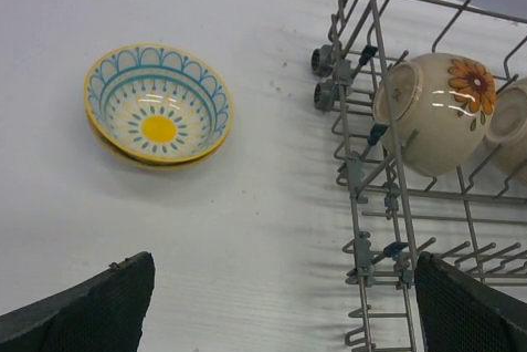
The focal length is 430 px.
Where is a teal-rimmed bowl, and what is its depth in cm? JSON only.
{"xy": [158, 105], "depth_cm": 40.6}
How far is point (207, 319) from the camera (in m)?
0.373
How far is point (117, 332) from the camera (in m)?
0.120
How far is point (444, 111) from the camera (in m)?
0.354
